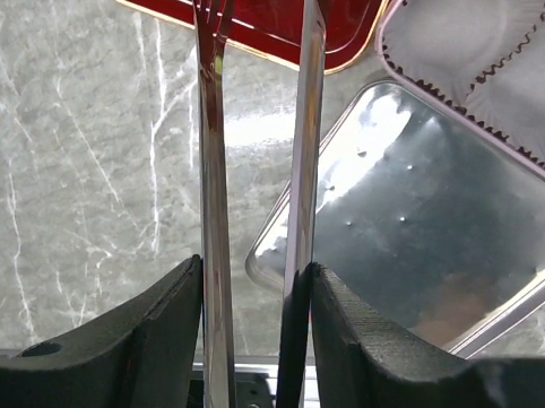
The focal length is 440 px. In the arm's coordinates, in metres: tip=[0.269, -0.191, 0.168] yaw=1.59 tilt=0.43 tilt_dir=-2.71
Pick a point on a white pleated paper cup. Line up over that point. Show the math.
White pleated paper cup: pixel (468, 11)
Going straight down, the gripper lands at: (311, 132)
Gap right in the image ≈ 0.079 m
Gap up in the image ≈ 0.073 m
Image right, in the arm's axes = (cos(yaw), sin(yaw)) = (cos(1.59), sin(1.59)) = (-0.019, 1.000)
Image up, in the arm's axes = (-sin(yaw), cos(yaw)) = (-1.000, -0.019)
Move = gap right * image right + gap up * image up = 0.079 * (-0.019, 1.000) + 0.073 * (-1.000, -0.019) = (-0.075, 0.078) m
New position = tip + move = (0.269, -0.191) + (-0.075, 0.078) = (0.194, -0.113) m
Length of the move = sqrt((-0.075)^2 + 0.078^2) = 0.108 m
Lined up already (within 0.02 m)? 0.108 >= 0.02, so no
